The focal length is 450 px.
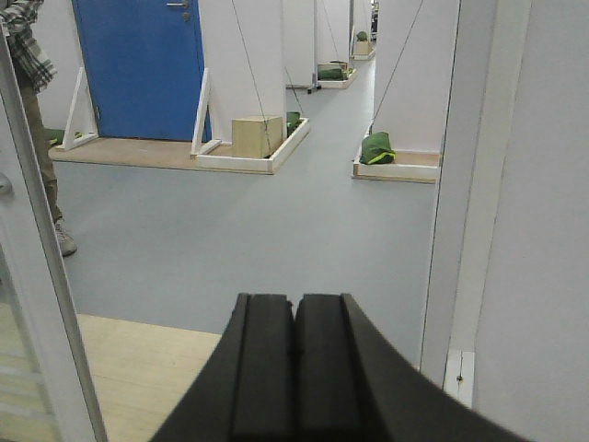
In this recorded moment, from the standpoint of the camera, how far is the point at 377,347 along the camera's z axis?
87 millimetres

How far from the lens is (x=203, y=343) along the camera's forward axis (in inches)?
55.12

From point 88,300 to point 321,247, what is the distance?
0.94 metres

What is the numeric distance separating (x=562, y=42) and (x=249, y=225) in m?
1.84

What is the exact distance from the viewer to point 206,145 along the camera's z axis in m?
3.18

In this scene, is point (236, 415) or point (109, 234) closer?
point (236, 415)

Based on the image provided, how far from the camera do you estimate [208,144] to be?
10.582 ft

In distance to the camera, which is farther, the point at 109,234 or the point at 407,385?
the point at 109,234

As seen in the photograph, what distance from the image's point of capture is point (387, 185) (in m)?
2.57

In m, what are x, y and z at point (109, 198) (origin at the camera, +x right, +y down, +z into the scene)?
(-1.014, -0.036, 2.577)

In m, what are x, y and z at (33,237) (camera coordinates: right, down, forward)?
(-0.379, 0.048, 0.681)

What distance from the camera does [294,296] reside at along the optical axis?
1.65 meters

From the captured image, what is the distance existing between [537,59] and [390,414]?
1.414 ft

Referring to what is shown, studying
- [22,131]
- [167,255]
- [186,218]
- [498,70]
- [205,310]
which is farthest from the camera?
[186,218]

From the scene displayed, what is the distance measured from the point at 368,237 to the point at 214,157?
127.3cm

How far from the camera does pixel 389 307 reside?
62.29 inches

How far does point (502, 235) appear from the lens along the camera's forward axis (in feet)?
1.57

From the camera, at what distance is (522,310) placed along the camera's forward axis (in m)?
0.51

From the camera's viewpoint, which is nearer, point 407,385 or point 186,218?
point 407,385

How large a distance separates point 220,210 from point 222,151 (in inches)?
37.18

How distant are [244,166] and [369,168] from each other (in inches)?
30.48

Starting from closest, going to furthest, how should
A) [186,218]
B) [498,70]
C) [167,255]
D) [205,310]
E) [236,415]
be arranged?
[236,415], [498,70], [205,310], [167,255], [186,218]

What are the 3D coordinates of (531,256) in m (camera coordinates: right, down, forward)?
(0.257, 0.055, 0.479)
